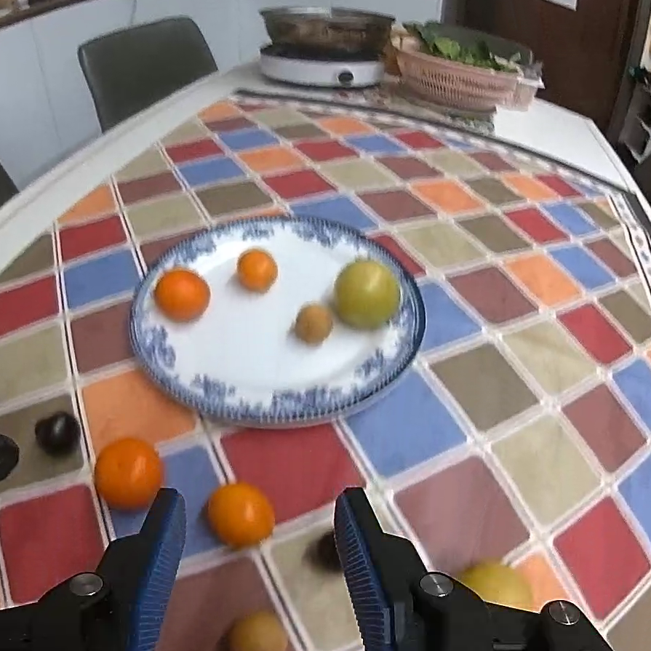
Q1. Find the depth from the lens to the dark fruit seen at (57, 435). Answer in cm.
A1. 25.2

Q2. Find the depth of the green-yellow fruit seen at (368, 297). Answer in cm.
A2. 29.3

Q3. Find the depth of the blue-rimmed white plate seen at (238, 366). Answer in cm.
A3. 30.0

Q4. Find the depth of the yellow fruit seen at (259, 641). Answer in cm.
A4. 17.9

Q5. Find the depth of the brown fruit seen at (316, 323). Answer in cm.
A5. 29.7

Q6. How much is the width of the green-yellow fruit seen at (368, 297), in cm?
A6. 4.6

